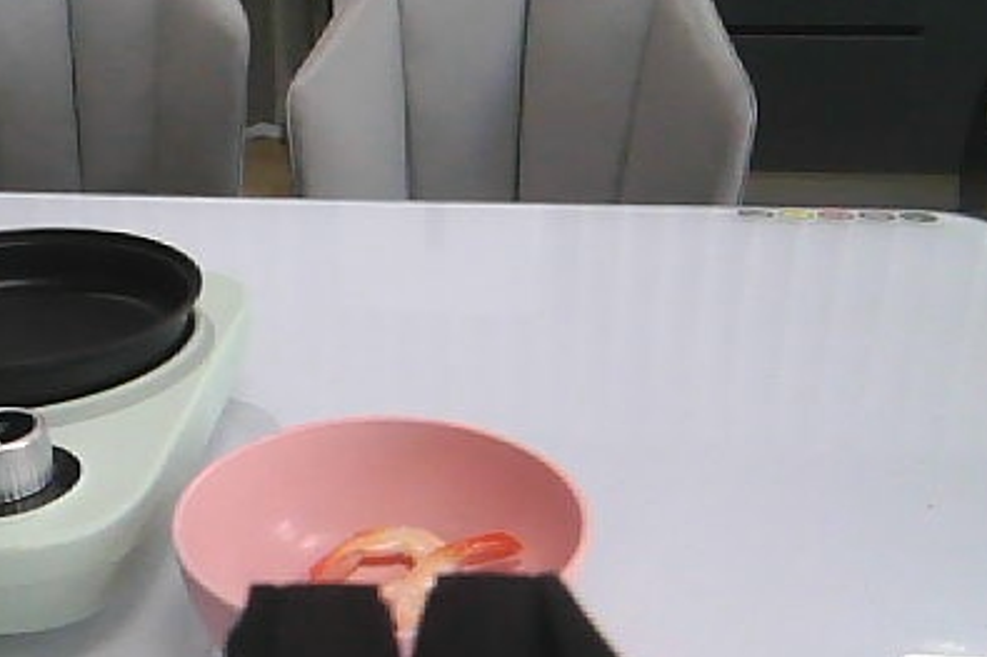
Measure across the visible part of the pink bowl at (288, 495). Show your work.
Actual size ≈ 13.4 cm
Edge pixels: (175, 549), (566, 476)
Size in the image = √((566 - 175)² + (549 - 476)²) = 398 px
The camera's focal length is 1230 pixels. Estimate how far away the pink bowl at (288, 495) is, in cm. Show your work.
Distance = focal length · actual size / size in the image = 1230 · 13.4 / 398 = 41.4 cm
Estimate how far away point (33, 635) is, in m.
0.43
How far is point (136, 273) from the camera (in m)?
0.58
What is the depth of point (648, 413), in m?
0.59
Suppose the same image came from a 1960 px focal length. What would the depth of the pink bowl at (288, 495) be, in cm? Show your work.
Distance = focal length · actual size / size in the image = 1960 · 13.4 / 398 = 66.0 cm
